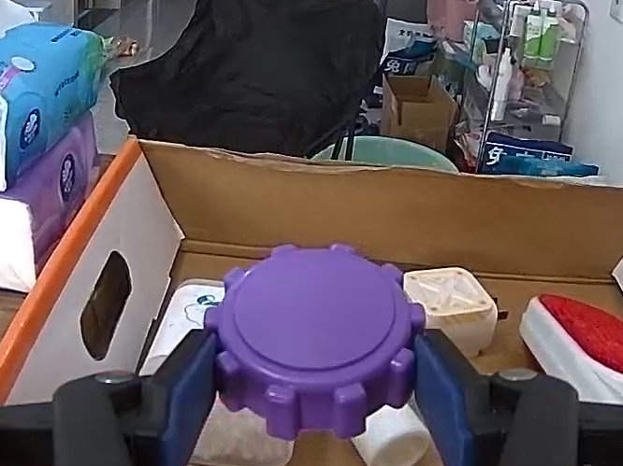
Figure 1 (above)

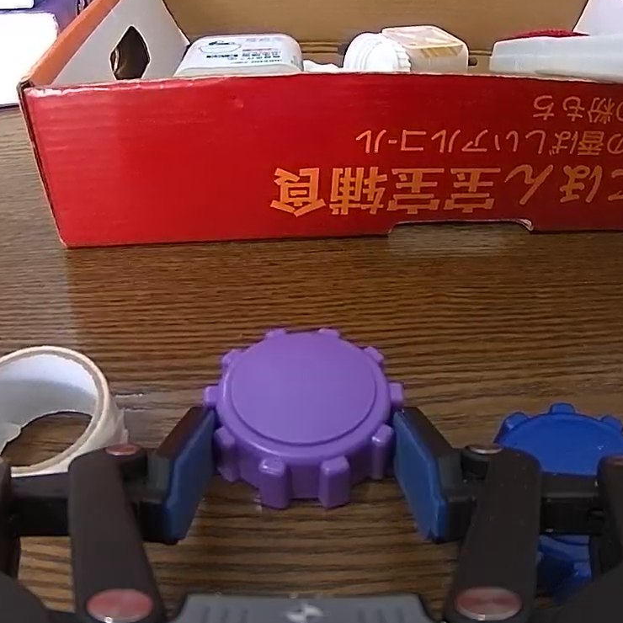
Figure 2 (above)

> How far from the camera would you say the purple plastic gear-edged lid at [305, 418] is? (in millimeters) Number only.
141
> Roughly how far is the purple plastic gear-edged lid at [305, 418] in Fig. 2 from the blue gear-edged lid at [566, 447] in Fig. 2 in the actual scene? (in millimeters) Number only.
67
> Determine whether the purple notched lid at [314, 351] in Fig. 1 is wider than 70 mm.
no
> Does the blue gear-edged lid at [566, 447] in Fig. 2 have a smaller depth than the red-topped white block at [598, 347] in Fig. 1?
yes
